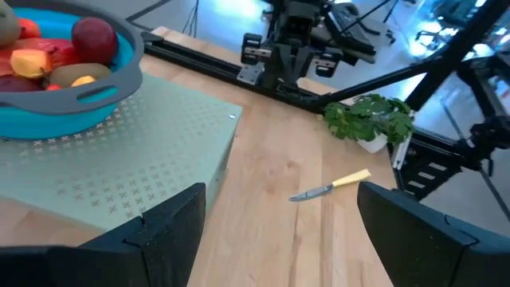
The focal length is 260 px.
<question>How far should you strafe to line up with the bowl seen at (62, 112)? I need it in inches.</question>
<answer>left by 6.1 inches</answer>
<question>How far are the tips of the gripper jaws from the kiwi seen at (66, 74)? I need it in inches.</question>
<answer>approximately 10.6 inches</answer>
<question>Along the direction of approach, how far does the bowl seen at (62, 112) lie ahead of the tips? I need it in inches.</question>
<answer>approximately 3.5 inches</answer>
<question>To aim the TCP right at the bowl seen at (62, 112), is that up or down in the image?</question>
<answer>up</answer>
